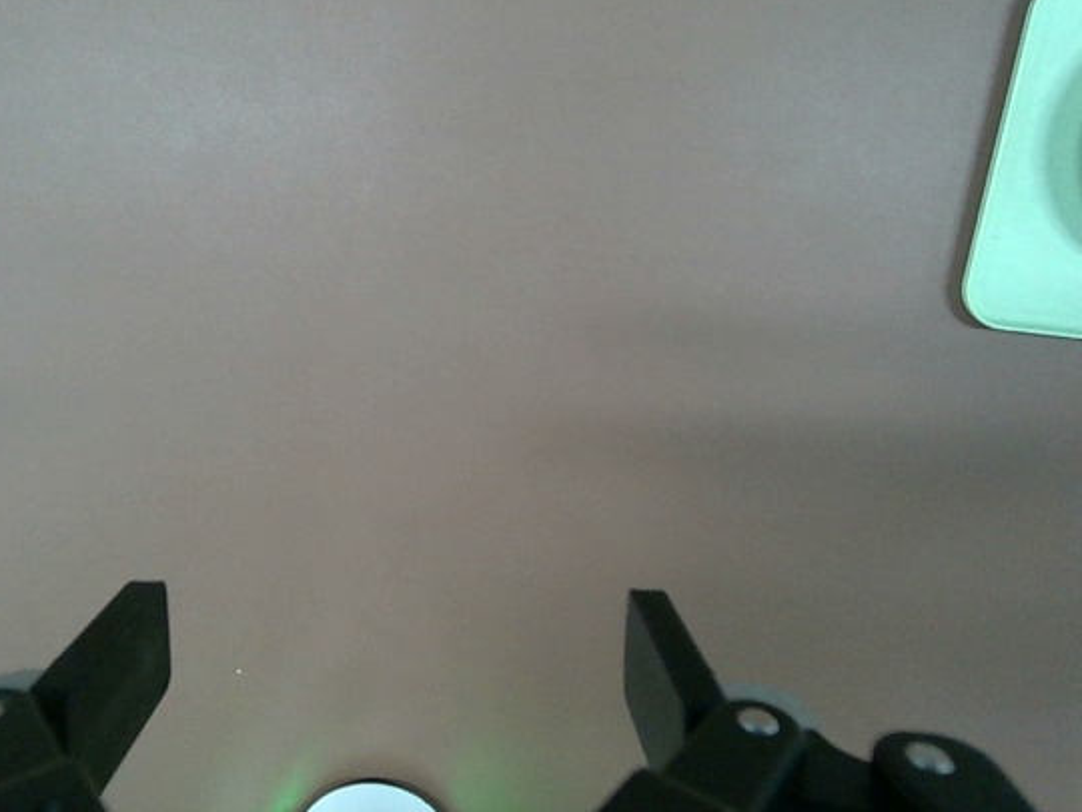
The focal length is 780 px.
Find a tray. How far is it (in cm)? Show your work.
Pixel: (1022, 209)
Opposite edges: (1020, 29), (1020, 331)
Apparent span = 331 − 29 = 302 px
Actual span ≈ 22.7 cm
Distance = focal length × actual span ÷ apparent span = 780 × 22.7 ÷ 302 = 58.6 cm
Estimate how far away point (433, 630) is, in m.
0.667
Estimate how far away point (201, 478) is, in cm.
65.0
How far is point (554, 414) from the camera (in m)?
0.631
